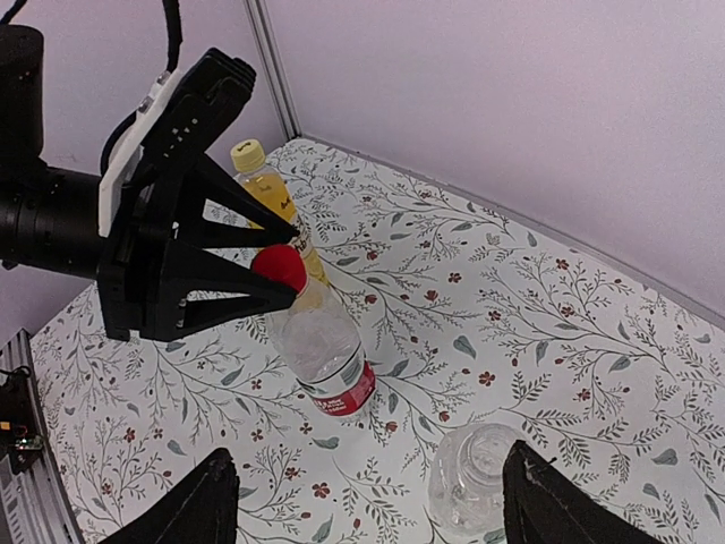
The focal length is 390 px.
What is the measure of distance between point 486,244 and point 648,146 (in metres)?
0.249

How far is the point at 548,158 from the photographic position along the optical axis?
0.452 meters

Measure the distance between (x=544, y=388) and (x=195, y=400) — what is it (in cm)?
39.1

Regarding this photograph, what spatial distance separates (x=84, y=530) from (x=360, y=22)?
796 mm

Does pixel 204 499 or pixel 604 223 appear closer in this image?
pixel 204 499

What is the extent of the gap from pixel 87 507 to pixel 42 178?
41.2cm

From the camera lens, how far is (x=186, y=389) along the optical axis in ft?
1.392

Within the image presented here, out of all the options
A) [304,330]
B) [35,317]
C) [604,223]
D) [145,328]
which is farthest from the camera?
[35,317]

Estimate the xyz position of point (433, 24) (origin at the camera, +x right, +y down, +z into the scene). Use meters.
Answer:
(0.093, -0.327, 0.438)

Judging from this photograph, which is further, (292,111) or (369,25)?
(292,111)

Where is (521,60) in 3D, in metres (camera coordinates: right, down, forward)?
(0.189, -0.251, 0.390)

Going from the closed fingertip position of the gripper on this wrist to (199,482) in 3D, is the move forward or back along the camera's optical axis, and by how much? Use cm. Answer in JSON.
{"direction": "back", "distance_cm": 2.1}

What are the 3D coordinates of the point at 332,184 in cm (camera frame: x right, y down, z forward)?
(-5.4, -14.8, 65.8)

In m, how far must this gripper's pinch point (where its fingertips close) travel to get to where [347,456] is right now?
0.285

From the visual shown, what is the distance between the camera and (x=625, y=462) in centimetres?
28.2

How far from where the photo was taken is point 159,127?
127 mm

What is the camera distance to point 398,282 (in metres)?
0.485

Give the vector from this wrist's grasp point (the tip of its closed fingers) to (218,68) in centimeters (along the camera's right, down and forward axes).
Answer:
(-5.5, -12.6, 2.8)

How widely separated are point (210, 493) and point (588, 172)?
49.9 centimetres

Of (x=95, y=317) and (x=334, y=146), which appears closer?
(x=95, y=317)

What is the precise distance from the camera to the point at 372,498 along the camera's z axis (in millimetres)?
314

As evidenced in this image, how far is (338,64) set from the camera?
61.3cm

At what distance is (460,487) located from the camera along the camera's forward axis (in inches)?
6.22

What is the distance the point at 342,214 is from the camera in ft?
1.946

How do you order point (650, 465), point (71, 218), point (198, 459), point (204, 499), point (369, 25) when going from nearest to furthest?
1. point (204, 499)
2. point (71, 218)
3. point (650, 465)
4. point (198, 459)
5. point (369, 25)

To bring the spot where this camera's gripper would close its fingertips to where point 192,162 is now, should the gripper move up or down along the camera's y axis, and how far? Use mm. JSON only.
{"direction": "up", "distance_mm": 95}

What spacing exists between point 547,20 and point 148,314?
0.458 meters
